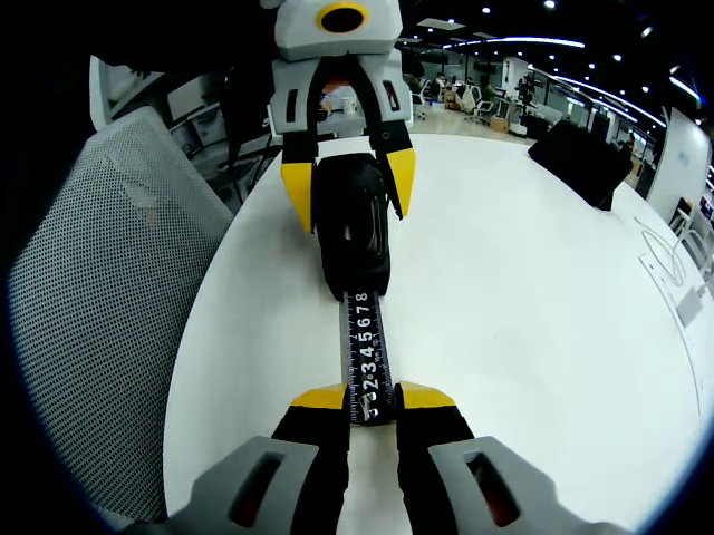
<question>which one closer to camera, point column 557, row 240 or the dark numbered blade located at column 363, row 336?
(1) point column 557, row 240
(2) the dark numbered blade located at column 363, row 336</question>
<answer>(2) the dark numbered blade located at column 363, row 336</answer>
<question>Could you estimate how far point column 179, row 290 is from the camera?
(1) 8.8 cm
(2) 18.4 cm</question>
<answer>(2) 18.4 cm</answer>
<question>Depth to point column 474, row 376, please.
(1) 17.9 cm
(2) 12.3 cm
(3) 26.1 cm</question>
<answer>(2) 12.3 cm</answer>
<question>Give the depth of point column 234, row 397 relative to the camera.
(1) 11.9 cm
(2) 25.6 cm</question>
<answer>(1) 11.9 cm</answer>
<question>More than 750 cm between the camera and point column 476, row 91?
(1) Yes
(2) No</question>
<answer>(2) No</answer>
